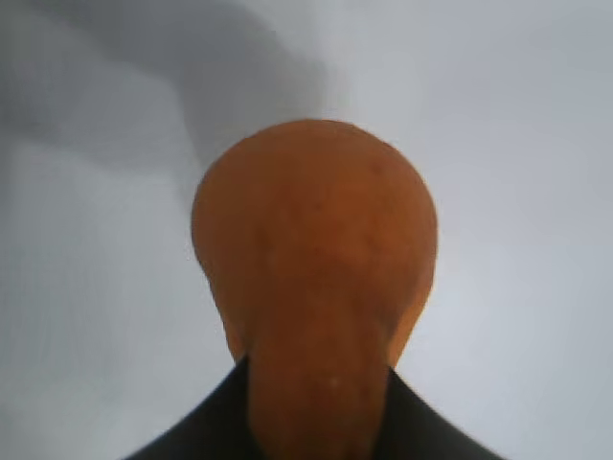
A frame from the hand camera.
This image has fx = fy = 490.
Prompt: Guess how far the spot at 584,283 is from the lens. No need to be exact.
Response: Approximately 0.32 m.

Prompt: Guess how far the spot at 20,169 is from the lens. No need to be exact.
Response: Approximately 0.31 m.

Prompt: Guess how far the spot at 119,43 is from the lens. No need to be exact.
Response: Approximately 0.31 m.

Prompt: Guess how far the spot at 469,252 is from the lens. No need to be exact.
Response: Approximately 0.32 m.

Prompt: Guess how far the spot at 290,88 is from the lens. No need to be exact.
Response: Approximately 0.31 m.

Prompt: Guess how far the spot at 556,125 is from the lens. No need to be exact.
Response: Approximately 0.31 m.

